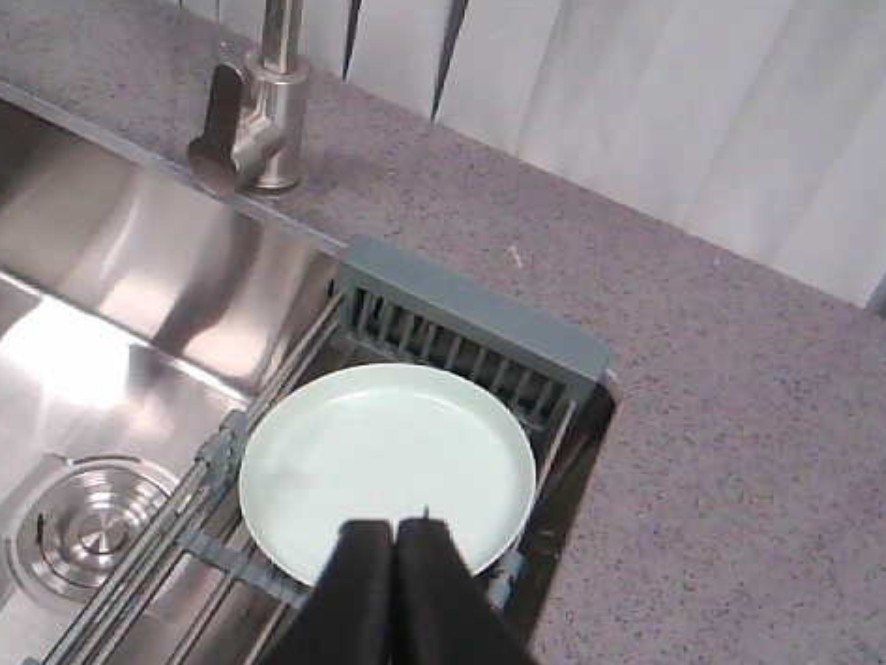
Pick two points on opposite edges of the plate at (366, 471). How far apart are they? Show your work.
Actual size ≈ 17.9 cm
Endpoints: (241, 480), (532, 460)
Size in pixels = √((532 - 241)² + (480 - 460)²) = 292 px
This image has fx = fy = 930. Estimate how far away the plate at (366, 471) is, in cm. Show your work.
Distance from the camera = focal length × actual size / size in pixels = 930 × 17.9 / 292 = 57.0 cm
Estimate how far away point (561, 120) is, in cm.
71.6
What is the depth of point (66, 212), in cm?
73.9
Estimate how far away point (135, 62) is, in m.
0.739
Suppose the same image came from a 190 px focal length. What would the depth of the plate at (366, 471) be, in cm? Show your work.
Distance from the camera = focal length × actual size / size in pixels = 190 × 17.9 / 292 = 11.6 cm
